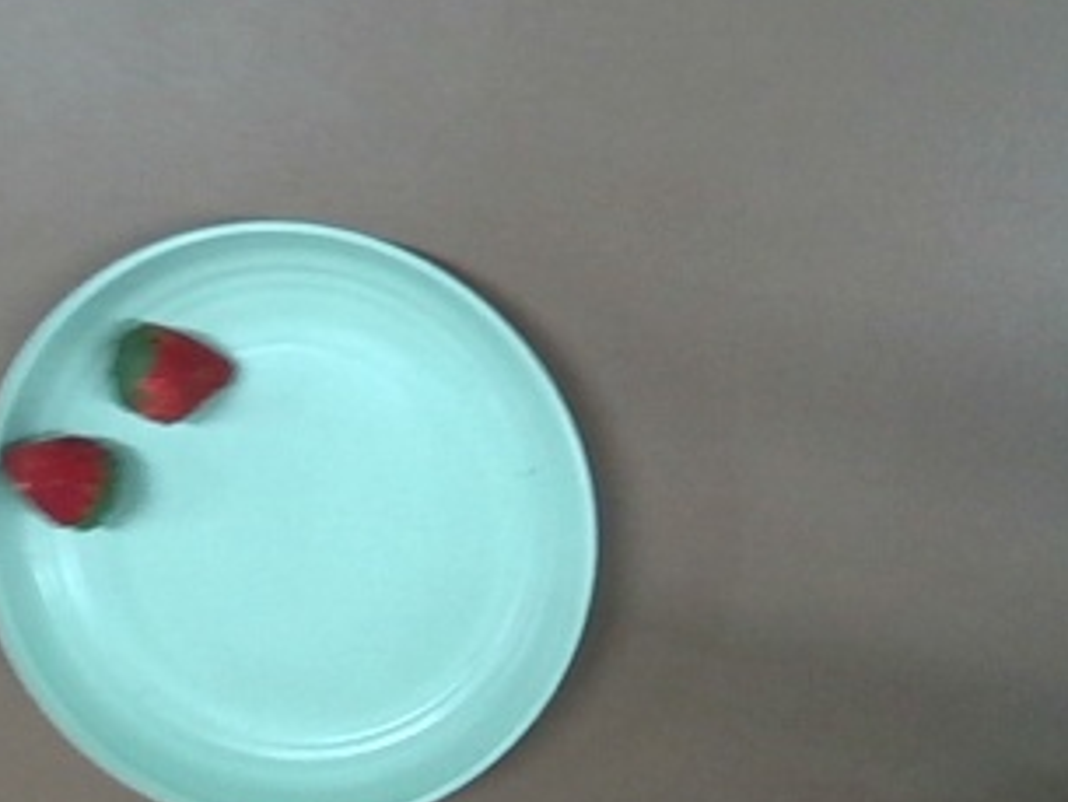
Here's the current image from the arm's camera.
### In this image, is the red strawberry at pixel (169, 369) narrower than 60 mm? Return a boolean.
true

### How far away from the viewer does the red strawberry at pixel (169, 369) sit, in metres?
Looking through the camera, the red strawberry at pixel (169, 369) is about 0.419 m away.

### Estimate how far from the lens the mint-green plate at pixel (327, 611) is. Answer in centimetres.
From the lens, the mint-green plate at pixel (327, 611) is about 45.3 cm away.

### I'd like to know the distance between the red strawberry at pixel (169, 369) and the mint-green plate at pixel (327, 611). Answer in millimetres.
Straight-line distance, the red strawberry at pixel (169, 369) to the mint-green plate at pixel (327, 611): 97 mm.

